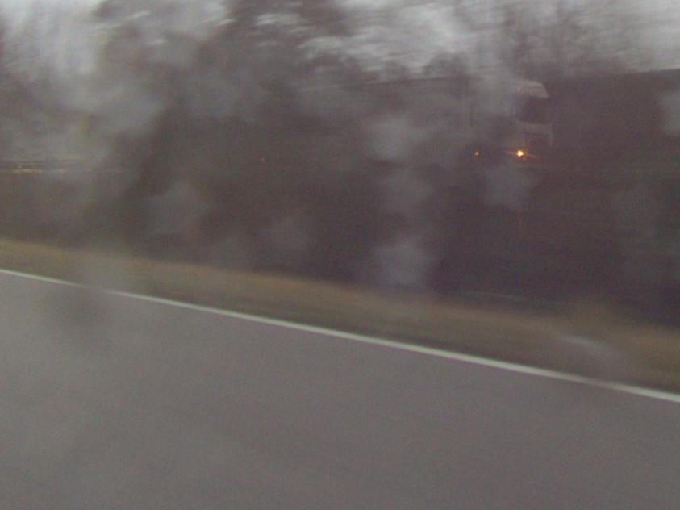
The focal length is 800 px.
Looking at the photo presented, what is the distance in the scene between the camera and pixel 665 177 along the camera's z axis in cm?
949

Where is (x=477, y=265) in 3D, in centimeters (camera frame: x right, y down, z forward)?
(241, 18, 1400)

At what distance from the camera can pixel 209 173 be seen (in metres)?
17.9

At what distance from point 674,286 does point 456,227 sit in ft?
15.5

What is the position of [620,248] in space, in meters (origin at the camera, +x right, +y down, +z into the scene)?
(3.72, -0.07, 10.34)

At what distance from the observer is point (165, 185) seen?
20232mm

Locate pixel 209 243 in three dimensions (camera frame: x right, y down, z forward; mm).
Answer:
(-2714, -283, 17723)

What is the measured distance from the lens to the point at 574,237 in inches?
424

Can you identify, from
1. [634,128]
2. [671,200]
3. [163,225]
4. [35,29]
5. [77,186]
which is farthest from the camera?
[35,29]

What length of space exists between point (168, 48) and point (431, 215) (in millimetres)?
13835

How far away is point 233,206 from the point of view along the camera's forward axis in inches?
707

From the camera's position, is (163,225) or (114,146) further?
(114,146)

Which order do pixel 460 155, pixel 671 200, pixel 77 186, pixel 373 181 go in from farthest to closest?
1. pixel 77 186
2. pixel 373 181
3. pixel 460 155
4. pixel 671 200

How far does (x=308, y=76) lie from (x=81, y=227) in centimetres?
833

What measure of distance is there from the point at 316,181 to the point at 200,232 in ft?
9.63

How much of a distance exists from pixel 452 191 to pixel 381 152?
2.06 meters

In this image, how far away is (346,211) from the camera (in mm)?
14397

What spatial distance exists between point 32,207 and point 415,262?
755 inches

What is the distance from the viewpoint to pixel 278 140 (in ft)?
60.1

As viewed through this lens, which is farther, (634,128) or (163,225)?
(163,225)

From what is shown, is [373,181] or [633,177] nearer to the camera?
[633,177]

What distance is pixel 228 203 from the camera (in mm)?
17871

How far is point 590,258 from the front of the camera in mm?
10557
